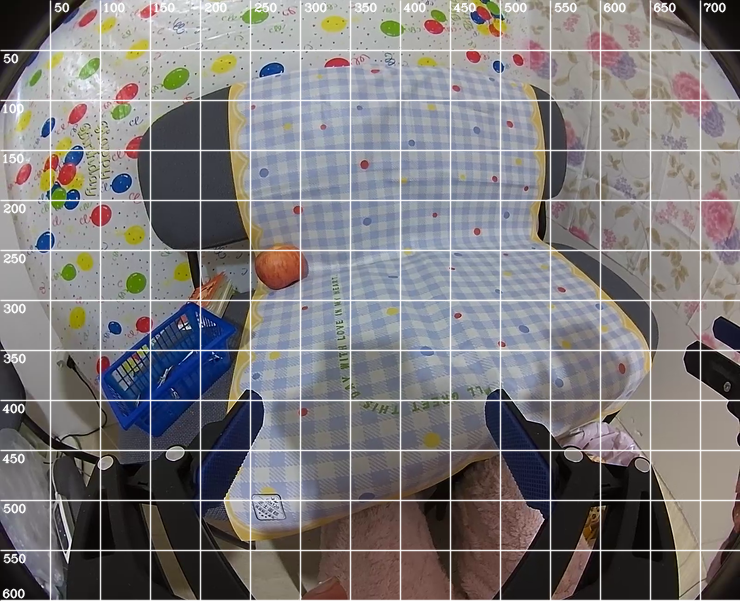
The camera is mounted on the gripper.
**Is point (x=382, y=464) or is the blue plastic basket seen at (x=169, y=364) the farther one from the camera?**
The blue plastic basket seen at (x=169, y=364).

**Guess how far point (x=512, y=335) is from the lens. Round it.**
32 cm.

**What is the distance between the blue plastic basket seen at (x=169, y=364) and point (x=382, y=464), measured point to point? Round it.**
29 cm.

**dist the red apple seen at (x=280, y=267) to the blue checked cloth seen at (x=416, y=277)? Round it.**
21 cm.

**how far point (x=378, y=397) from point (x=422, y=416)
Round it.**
5 cm.

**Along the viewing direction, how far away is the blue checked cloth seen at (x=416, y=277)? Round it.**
43 cm.

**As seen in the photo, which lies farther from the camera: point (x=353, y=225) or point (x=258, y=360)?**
Point (x=353, y=225).

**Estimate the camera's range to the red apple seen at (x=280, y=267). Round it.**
42 cm.

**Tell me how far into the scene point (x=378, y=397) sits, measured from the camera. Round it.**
27 cm.

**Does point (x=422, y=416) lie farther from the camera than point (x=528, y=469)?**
Yes.

